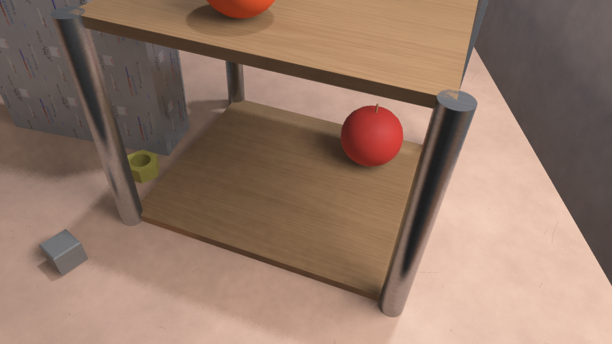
### Point (126, 93) is how far from the nut at pixel (142, 160)? (in centimetres)
A string stretched from the nut at pixel (142, 160) to point (126, 93) would measure 7.4 cm.

### From the camera's point of view, which is nearer: the cube at pixel (63, 252) or the nut at pixel (142, 160)?
When the cube at pixel (63, 252) and the nut at pixel (142, 160) are compared by distance to the camera, the closer is the cube.

### Between point (414, 200) and point (382, 190), which is further from where the shot was taken?
Of point (382, 190) and point (414, 200), the more remote from the camera is point (382, 190).

### How far is point (124, 198) from where the picture was taken? (in centimetres)
The depth of point (124, 198) is 40.4 cm.

### Need depth of point (362, 147) from the camera. (in centimetres)
The estimated depth of point (362, 147) from the camera is 46.0 cm.

### Say the depth of point (255, 206). (in centimetres)
From the lens, point (255, 206) is about 44.3 cm away.

### depth of point (126, 93)
(in centimetres)
Point (126, 93) sits 46.0 cm from the camera.

